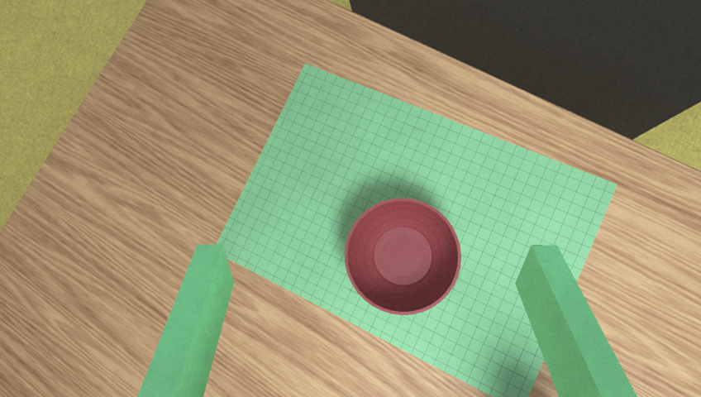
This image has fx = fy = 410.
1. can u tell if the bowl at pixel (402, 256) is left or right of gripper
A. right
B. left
A
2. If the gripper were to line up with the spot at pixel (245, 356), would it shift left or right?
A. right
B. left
B
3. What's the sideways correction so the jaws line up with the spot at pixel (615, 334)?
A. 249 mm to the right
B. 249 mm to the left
A
